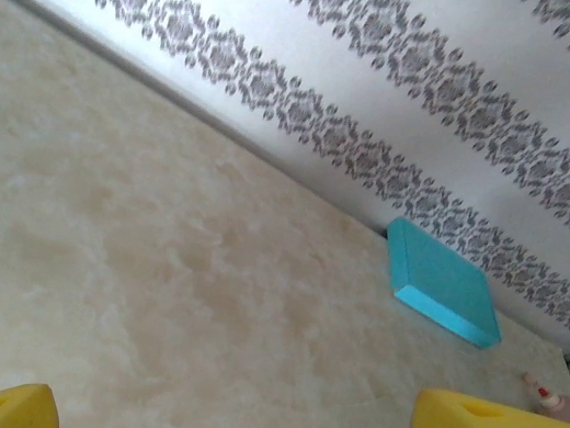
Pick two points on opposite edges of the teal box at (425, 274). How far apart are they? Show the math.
Actual span ≈ 20.8 cm
Endpoints: (387, 249), (497, 322)
Span in pixels = √((497 - 387)² + (322 - 249)²) = 132 px
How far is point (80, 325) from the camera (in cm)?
34.4
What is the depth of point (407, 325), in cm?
58.1
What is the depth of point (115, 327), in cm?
36.0
